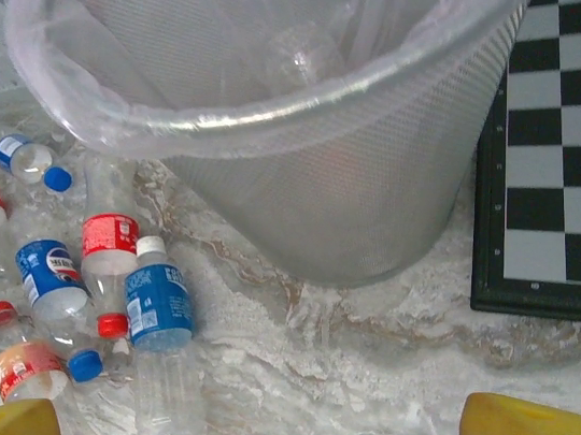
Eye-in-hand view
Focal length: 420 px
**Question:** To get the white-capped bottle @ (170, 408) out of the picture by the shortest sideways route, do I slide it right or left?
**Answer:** left

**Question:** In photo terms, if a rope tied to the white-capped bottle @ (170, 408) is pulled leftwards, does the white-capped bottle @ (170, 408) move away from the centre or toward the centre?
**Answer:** away from the centre

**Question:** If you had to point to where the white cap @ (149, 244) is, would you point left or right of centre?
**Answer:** left

